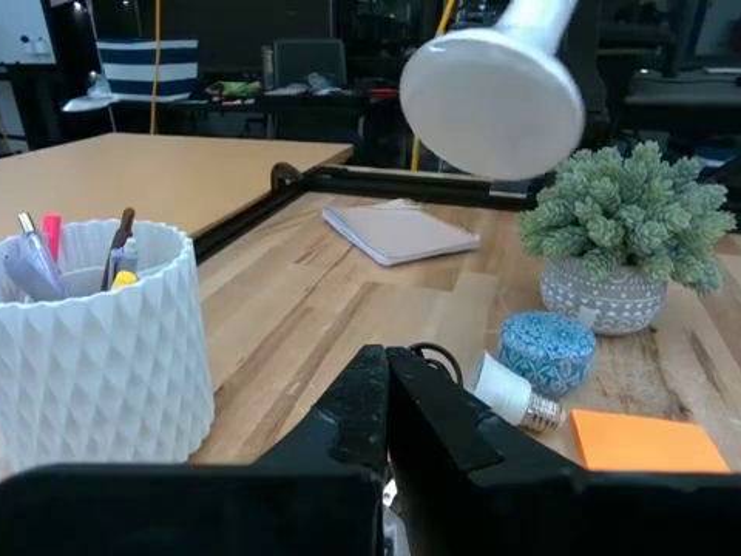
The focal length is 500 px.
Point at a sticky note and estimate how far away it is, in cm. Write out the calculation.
Location: (625, 442)
Edges: (575, 439), (713, 443)
Span in pixels = sqrt((713 - 575)^2 + (443 - 439)^2) = 138 px
Real span: about 7.8 cm
Distance = focal length * real span / span in pixels = 500 * 7.8 / 138 = 28.3 cm
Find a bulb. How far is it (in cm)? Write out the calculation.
Location: (502, 388)
Edges: (481, 375), (554, 427)
Span in pixels = sqrt((554 - 481)^2 + (427 - 375)^2) = 90 px
Real span: about 5.8 cm
Distance = focal length * real span / span in pixels = 500 * 5.8 / 90 = 32.2 cm
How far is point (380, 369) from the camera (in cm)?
9.1
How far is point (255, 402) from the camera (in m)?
0.344
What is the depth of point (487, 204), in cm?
72.2
